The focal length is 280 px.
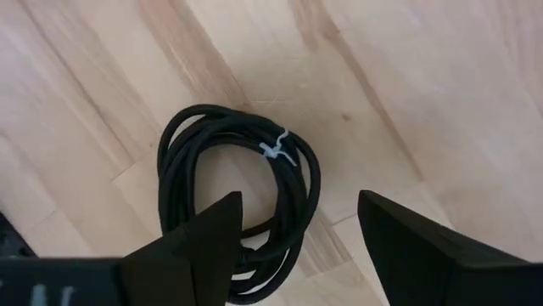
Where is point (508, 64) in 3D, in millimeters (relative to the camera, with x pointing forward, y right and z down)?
(101, 88, -33)

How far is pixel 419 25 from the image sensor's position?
10.3 centimetres

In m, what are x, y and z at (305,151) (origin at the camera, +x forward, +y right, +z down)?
(0.120, 0.014, -0.001)

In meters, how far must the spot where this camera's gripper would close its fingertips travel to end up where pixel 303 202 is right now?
0.010

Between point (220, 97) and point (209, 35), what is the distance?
27mm

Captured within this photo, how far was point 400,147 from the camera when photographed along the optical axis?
11.7 cm

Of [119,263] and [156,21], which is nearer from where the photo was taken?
[119,263]

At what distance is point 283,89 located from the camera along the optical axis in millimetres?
121

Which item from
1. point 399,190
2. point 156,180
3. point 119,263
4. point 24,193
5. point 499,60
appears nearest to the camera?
point 119,263

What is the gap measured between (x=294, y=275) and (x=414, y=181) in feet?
0.258

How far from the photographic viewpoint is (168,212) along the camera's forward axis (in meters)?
0.129

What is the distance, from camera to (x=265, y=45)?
0.118 m

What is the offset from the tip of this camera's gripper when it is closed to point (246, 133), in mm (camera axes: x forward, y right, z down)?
(11, -22, -28)

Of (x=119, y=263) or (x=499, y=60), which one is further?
(x=499, y=60)

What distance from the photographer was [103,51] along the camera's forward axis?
13.5 centimetres

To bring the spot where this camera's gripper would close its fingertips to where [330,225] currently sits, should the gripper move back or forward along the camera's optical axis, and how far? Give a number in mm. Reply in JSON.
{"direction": "forward", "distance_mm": 26}

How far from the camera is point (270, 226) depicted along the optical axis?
0.136m

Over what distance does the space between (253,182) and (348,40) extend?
7.7 cm

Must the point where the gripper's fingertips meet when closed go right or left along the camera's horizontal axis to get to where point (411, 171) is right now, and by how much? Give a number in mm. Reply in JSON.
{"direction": "right", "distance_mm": 50}

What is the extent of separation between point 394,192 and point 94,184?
0.164m

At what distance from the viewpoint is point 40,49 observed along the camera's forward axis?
0.467ft

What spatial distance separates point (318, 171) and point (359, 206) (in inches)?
0.95

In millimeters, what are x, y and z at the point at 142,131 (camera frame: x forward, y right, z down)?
(143, -68, -12)

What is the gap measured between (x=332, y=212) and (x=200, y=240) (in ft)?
0.271

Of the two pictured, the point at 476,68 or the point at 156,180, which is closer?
the point at 476,68

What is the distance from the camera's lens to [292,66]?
118 mm

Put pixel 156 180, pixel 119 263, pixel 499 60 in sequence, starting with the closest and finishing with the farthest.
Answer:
pixel 119 263, pixel 499 60, pixel 156 180
